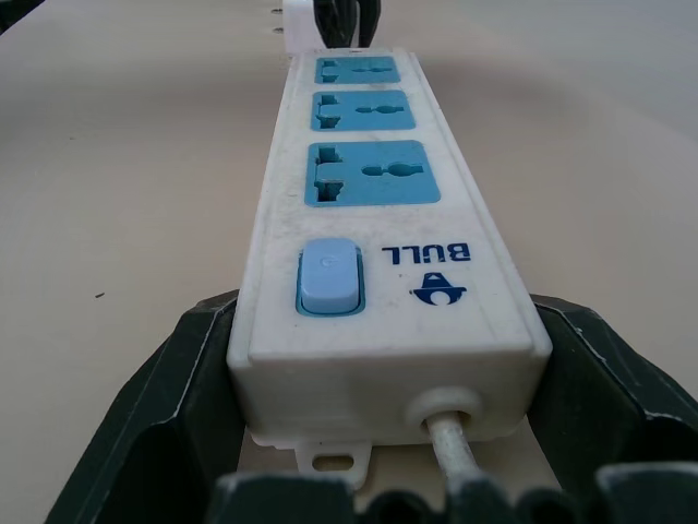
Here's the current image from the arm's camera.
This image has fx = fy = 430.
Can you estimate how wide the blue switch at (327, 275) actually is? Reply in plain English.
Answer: The real-world width of the blue switch at (327, 275) is close to 1.2 centimeters.
